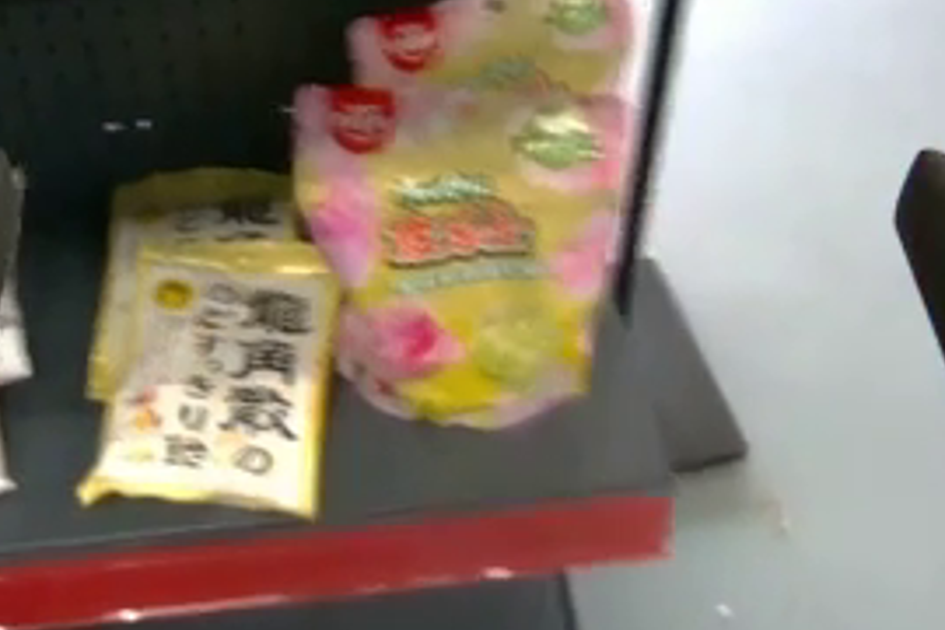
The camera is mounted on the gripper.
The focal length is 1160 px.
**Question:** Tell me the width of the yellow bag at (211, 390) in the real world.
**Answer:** About 119 mm across.

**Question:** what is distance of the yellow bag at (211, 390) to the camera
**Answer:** I'd say 687 mm.

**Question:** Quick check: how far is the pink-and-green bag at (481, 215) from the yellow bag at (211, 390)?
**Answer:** Around 197 mm, point to point.

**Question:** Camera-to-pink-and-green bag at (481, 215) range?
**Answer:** Maybe 617 mm.

